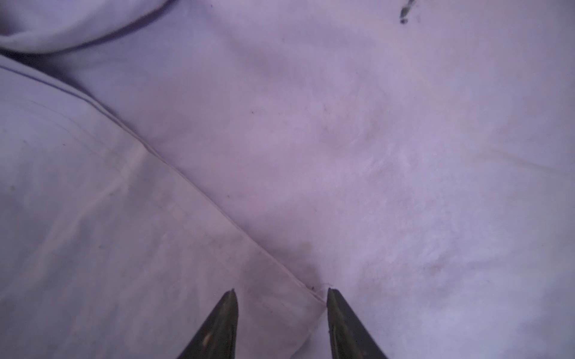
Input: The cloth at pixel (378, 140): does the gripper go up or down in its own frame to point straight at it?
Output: up
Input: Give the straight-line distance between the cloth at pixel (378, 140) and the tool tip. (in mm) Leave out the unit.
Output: 94
